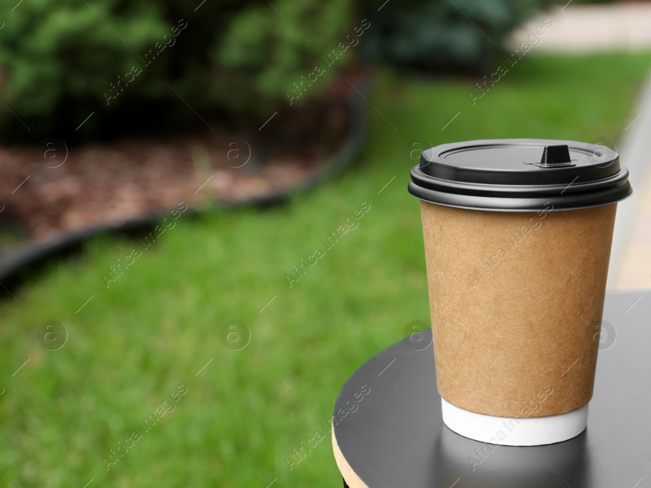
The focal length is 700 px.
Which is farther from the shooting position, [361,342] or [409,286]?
[409,286]

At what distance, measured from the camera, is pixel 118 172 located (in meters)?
5.63

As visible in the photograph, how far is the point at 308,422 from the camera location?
2871 millimetres

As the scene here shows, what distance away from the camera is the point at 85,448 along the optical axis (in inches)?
108

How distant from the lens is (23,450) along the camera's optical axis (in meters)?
2.76

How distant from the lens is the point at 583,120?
7.31 m

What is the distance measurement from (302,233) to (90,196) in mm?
1742

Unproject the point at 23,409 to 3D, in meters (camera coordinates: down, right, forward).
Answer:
(0.70, -1.27, 2.95)

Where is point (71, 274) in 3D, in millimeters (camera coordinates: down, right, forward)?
(177, -1466, 4026)

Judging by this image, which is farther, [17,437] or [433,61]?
[433,61]

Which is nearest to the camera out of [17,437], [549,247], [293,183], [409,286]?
[549,247]

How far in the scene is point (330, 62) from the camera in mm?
5574

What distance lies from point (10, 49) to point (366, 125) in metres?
3.26

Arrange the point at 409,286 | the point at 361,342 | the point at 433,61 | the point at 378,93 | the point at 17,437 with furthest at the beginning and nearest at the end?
1. the point at 433,61
2. the point at 378,93
3. the point at 409,286
4. the point at 361,342
5. the point at 17,437

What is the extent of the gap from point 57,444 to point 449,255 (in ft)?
7.43

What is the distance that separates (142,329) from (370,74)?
651 centimetres

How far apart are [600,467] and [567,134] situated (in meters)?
6.21

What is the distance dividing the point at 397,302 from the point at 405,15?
6.58 meters

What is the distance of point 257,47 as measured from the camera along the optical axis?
17.8 feet

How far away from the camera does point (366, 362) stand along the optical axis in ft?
4.47

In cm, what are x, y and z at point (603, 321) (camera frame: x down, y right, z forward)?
(17, 59, 149)

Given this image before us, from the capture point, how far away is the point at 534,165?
96 centimetres
